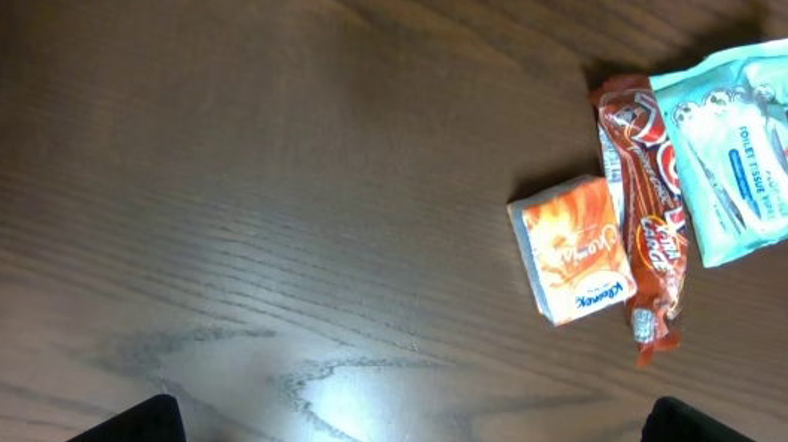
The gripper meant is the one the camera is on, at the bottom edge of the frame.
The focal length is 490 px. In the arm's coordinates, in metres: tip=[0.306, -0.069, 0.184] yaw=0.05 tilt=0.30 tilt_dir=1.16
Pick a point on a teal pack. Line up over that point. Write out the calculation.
Teal pack: pixel (757, 200)
Where the gripper would land: (366, 247)
Gap right in the picture: about 0.207 m
Gap up in the picture: about 0.031 m
Picture right, in the arm's axes = (cos(yaw), sin(yaw)) = (cos(0.05), sin(0.05)) = (0.999, 0.050)
Picture up, in the arm's axes = (-sin(yaw), cos(yaw)) = (-0.050, 0.999)
Move = gap right * picture right + gap up * picture up = 0.207 * (0.999, 0.050) + 0.031 * (-0.050, 0.999) = (0.205, 0.041) m
Goal = tip + move = (0.306, -0.069) + (0.205, 0.041) = (0.511, -0.028) m
Distance to move = sqrt(0.205^2 + 0.041^2) = 0.209 m
Lined up before the move (within 0.02 m)? 0.209 >= 0.02, so no
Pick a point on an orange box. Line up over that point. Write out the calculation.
Orange box: pixel (565, 219)
Where the gripper would land: (366, 247)
Gap right in the picture: about 0.105 m
Gap up in the picture: about 0.020 m
Picture right, in the arm's axes = (cos(yaw), sin(yaw)) = (cos(0.05), sin(0.05)) = (0.999, 0.050)
Picture up, in the arm's axes = (-sin(yaw), cos(yaw)) = (-0.050, 0.999)
Move = gap right * picture right + gap up * picture up = 0.105 * (0.999, 0.050) + 0.020 * (-0.050, 0.999) = (0.104, 0.025) m
Goal = tip + move = (0.306, -0.069) + (0.104, 0.025) = (0.410, -0.044) m
Distance to move = sqrt(0.104^2 + 0.025^2) = 0.107 m
Lined up before the move (within 0.02 m)? 0.107 >= 0.02, so no
